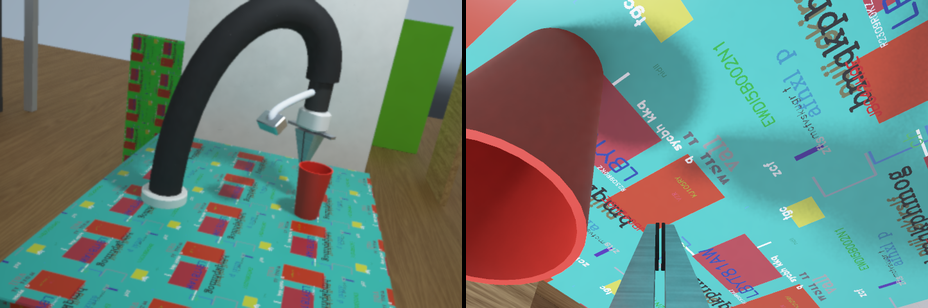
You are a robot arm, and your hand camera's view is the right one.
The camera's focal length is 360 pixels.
the cup z distance from camera (cm): 15
the cup side-to-side offset relative to the gripper (cm): 7 to the left
